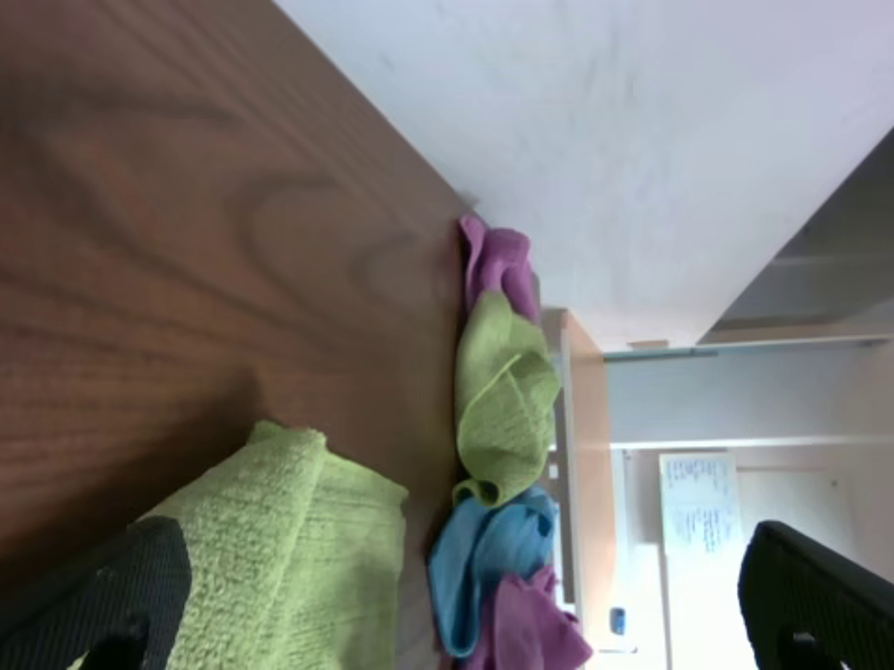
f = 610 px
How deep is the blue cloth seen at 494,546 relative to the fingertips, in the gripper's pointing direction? Ignoring sideways offset, the blue cloth seen at 494,546 is ahead of the fingertips along the tool axis by 304 mm.
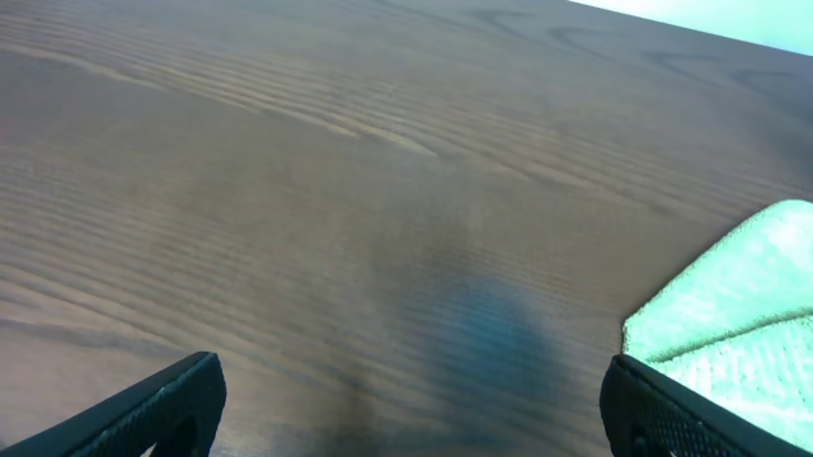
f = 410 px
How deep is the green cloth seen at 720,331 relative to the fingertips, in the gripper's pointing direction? Ignoring sideways offset, the green cloth seen at 720,331 is ahead of the fingertips along the tool axis by 123 mm.
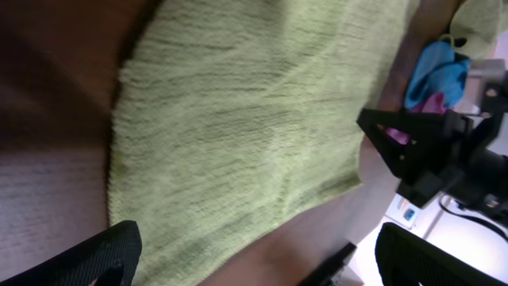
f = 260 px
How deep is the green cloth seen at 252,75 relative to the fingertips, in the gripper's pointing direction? Ignoring sideways offset, the green cloth seen at 252,75 is ahead of the fingertips along the tool axis by 79 mm.
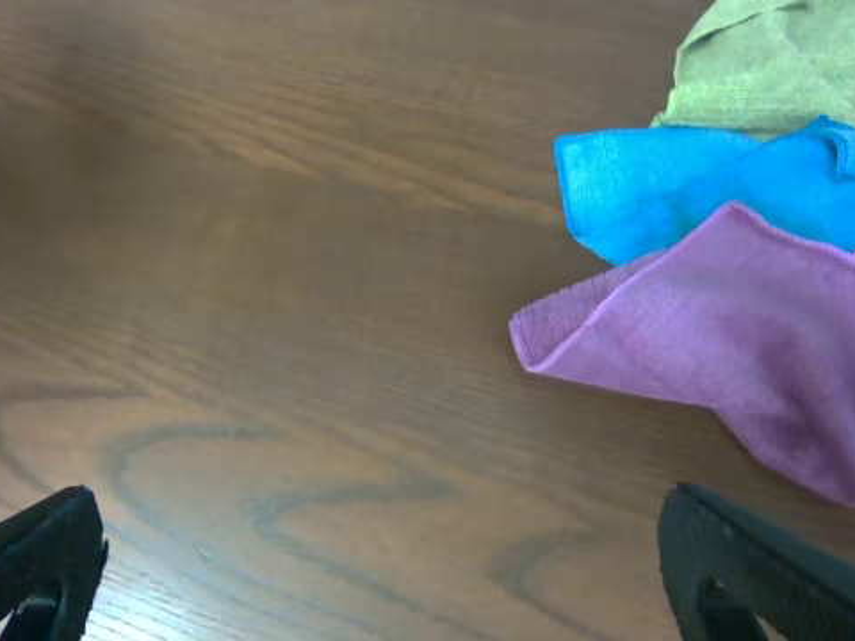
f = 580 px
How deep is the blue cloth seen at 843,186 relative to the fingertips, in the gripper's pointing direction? Ignoring sideways offset, the blue cloth seen at 843,186 is ahead of the fingertips along the tool axis by 267 mm.
